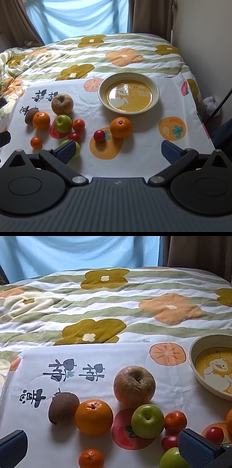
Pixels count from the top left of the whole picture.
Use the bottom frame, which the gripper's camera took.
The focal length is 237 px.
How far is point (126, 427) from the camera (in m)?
0.386
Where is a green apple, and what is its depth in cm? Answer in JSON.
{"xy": [175, 467], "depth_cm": 28.3}
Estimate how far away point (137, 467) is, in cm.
33.3
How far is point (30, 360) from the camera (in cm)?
53.1
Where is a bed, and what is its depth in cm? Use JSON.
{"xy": [74, 311], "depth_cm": 106.8}
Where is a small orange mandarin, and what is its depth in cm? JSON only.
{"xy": [91, 460], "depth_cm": 31.9}
